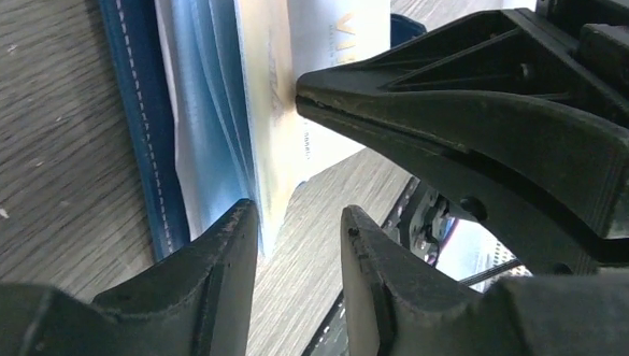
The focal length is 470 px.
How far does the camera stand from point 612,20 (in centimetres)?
13.2

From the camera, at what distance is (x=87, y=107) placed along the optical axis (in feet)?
0.380

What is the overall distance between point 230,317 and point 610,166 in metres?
0.082

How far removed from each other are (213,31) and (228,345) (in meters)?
0.087

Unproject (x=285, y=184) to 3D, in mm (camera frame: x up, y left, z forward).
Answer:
(-2, 12, 194)

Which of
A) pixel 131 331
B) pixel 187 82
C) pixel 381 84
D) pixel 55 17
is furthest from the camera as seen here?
pixel 381 84

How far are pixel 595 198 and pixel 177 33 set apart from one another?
10.8 cm

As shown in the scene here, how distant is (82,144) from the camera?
117 millimetres

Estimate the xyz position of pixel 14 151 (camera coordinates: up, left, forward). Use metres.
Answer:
(0.006, 0.068, 0.103)

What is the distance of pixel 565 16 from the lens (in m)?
0.151

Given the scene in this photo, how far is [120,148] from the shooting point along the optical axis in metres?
0.128

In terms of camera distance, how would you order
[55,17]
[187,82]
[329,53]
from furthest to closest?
[329,53] > [187,82] > [55,17]

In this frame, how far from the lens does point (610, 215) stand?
0.096 m

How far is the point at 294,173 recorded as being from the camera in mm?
197

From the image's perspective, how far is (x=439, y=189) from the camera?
0.149 metres

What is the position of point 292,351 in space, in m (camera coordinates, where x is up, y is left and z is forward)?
(-0.092, 0.012, 0.251)

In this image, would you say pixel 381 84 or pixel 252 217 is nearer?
pixel 252 217

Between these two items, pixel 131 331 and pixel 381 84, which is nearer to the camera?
pixel 131 331

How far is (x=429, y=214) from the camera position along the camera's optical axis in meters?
0.402

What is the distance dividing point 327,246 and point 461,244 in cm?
35.2

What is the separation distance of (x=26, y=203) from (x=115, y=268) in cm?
3.5

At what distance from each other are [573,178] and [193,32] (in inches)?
4.04

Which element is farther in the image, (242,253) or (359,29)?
(359,29)
